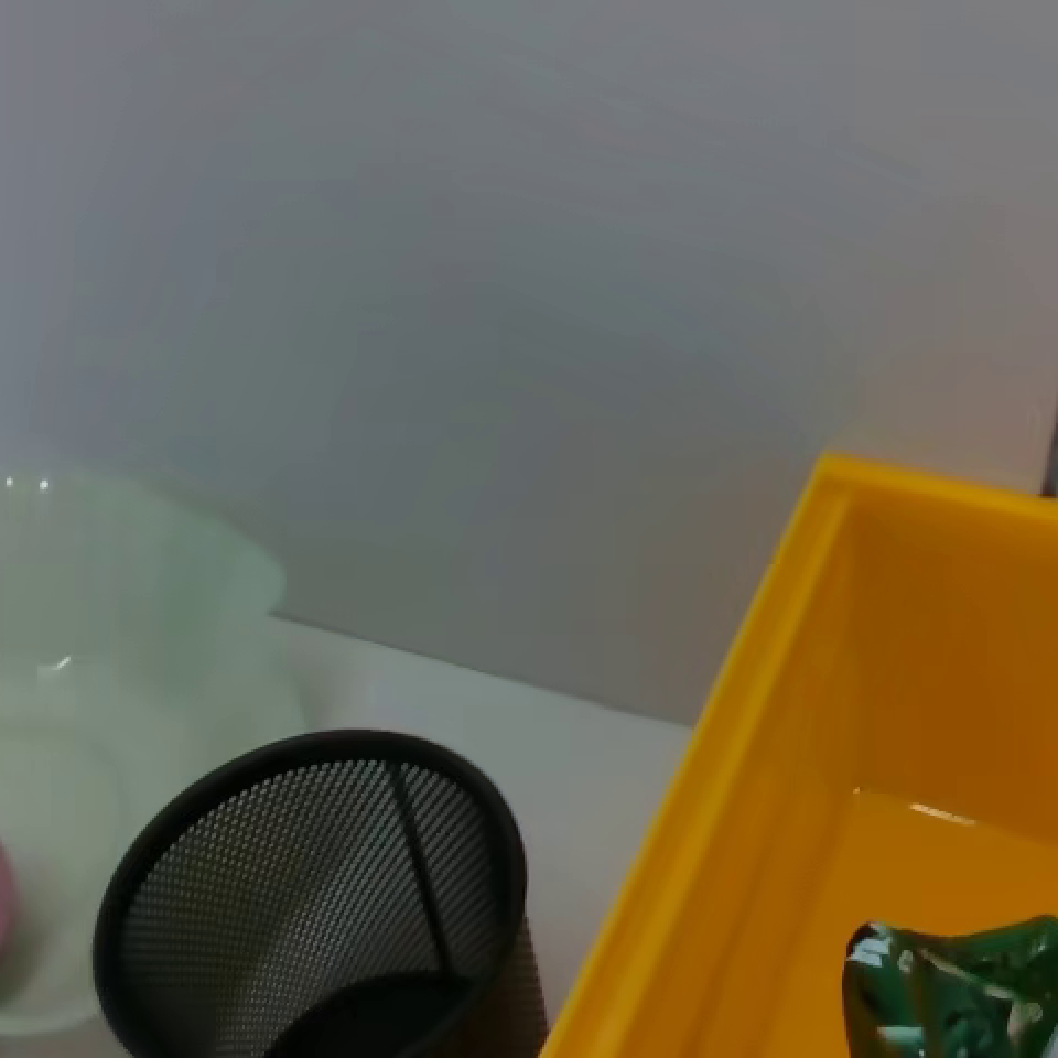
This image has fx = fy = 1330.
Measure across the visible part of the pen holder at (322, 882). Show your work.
Physical size ≈ 8.0 cm
Edges: (106, 893), (525, 893)
Size in the image = 525 - 106 = 419 px
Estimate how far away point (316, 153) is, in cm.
31.8
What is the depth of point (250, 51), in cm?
30.6
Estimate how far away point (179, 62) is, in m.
0.316
